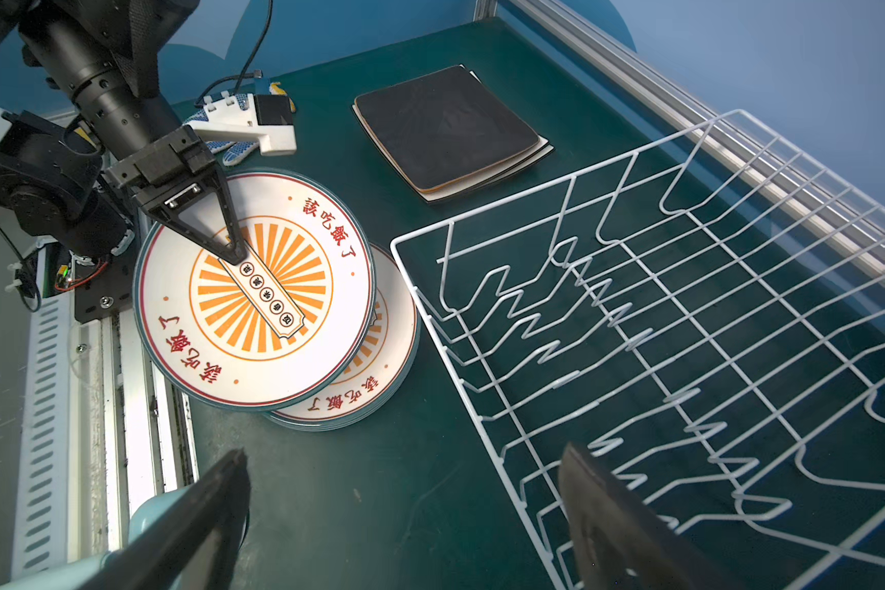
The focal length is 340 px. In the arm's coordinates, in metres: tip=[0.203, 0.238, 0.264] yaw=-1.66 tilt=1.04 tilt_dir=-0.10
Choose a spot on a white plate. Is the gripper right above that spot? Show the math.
White plate: pixel (252, 347)
Going straight down, the gripper lands at: (387, 490)
Error right in the picture ~ -0.115 m
Error up in the picture ~ 0.095 m
Picture right, in the arm's axes = (cos(yaw), sin(yaw)) = (cos(-1.66), sin(-1.66)) = (-0.089, -0.996)
Picture up, in the arm's axes = (-sin(yaw), cos(yaw)) = (0.996, -0.089)
Move = error right * picture right + error up * picture up = -0.115 * (-0.089, -0.996) + 0.095 * (0.996, -0.089) = (0.105, 0.106) m
New position = tip + move = (0.203, 0.238) + (0.105, 0.106) = (0.308, 0.344) m
Distance to move = sqrt(0.105**2 + 0.106**2) = 0.149 m
Lined up (within 0.02 m)? 0.149 >= 0.02, so no
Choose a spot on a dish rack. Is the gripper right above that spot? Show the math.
Dish rack: pixel (651, 307)
Going straight down, the gripper lands at: (387, 490)
Error right in the picture ~ 0.293 m
Error up in the picture ~ 0.161 m
Picture right, in the arm's axes = (cos(yaw), sin(yaw)) = (cos(-1.66), sin(-1.66)) = (-0.089, -0.996)
Picture up, in the arm's axes = (-sin(yaw), cos(yaw)) = (0.996, -0.089)
Move = error right * picture right + error up * picture up = 0.293 * (-0.089, -0.996) + 0.161 * (0.996, -0.089) = (0.134, -0.306) m
New position = tip + move = (0.203, 0.238) + (0.134, -0.306) = (0.337, -0.068) m
Distance to move = sqrt(0.134**2 + (-0.306)**2) = 0.334 m
Lined up (within 0.02 m)? 0.334 >= 0.02, so no
